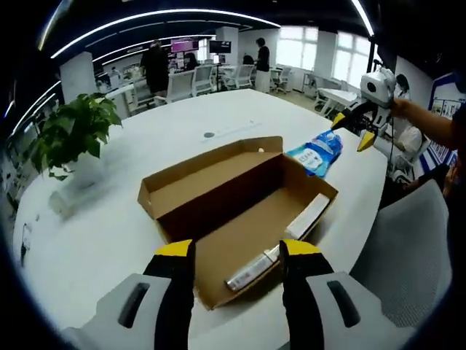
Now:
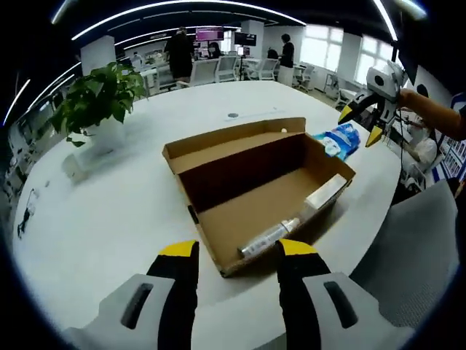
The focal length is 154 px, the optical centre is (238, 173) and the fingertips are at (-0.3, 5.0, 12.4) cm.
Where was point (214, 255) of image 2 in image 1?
[201, 293]
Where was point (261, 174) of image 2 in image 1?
[240, 202]
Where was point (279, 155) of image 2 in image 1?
[257, 181]
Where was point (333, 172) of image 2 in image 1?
[315, 192]
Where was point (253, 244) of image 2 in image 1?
[237, 276]
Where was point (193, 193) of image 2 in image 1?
[173, 230]
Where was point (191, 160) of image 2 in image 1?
[169, 193]
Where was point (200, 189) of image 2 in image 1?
[181, 225]
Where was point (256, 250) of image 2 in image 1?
[241, 282]
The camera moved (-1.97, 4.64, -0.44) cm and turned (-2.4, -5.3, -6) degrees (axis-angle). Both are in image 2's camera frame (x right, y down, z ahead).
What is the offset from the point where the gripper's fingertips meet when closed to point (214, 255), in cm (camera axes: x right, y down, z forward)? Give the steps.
In image 1: (201, 293)
Lens distortion: too large to triangulate
Estimated depth: about 14.6 cm
Right of the camera: about -2.5 cm
Down from the camera: about 8.7 cm
Offset = (right, down, depth) - fingertips = (-2.5, 8.7, 14.6) - (-0.3, 5.0, 12.4) = (-2.2, 3.7, 2.2) cm
If I closed now, would that point be between the fingertips? no
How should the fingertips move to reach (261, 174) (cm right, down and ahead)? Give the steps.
In image 1: (240, 202)
Lens distortion: small
Without the rotation = (240, 202) rotated by (2.4, 5.3, 6) degrees = (252, 196)
Parallax in y = 196 - 174 = 22 px
Pixels from centre = 196 - 173 = 23 px
Depth = (focal length * move down - pixels from centre * move ahead) / parallax = (154 * 4.64 - 23 * (-0.44)) / 22 = (714.56 - (-10.12)) / 22 = 724.68 / 22 = 32.9 cm
Right of the camera = (x - centre x) * depth / focal length = (261 - 238) * 32.9 / 154 = 4.9 cm
Down from the camera = (y - centre y) * depth / focal length = (174 - 173) * 32.9 / 154 = 0.2 cm
Offset = (right, down, depth) - fingertips = (4.9, 0.2, 32.9) - (-0.3, 5.0, 12.4) = (5.2, -4.8, 20.5) cm
If I closed now, would that point be between the fingertips? no
